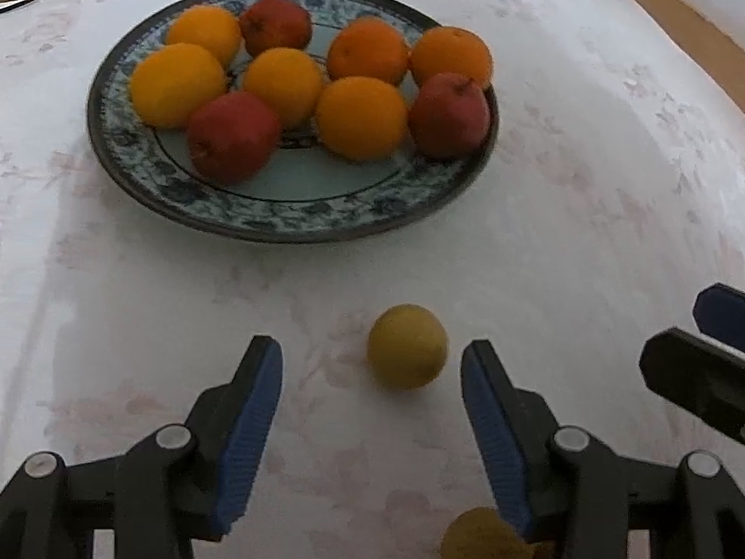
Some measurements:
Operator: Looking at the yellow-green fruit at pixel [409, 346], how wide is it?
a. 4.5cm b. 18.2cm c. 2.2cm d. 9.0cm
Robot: c.
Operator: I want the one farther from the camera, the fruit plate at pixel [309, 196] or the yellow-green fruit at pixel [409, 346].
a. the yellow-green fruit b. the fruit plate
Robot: b.
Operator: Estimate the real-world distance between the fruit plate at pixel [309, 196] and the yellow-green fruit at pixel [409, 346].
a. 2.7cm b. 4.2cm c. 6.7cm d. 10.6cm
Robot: c.
